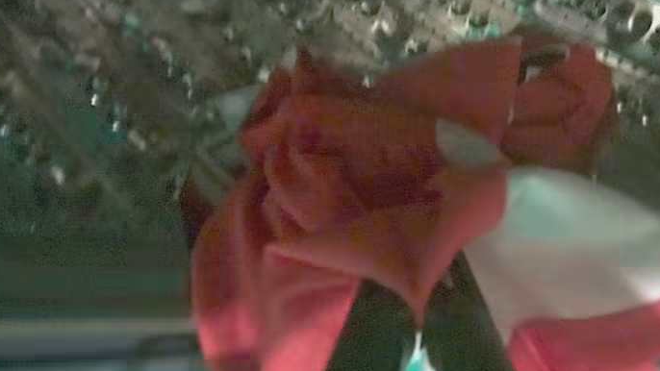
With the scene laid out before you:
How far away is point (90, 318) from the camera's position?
159 millimetres

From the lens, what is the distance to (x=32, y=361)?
14.8cm

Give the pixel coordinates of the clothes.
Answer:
(387, 174)

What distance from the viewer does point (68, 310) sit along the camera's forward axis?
0.156 meters

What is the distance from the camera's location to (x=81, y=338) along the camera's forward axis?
155 millimetres
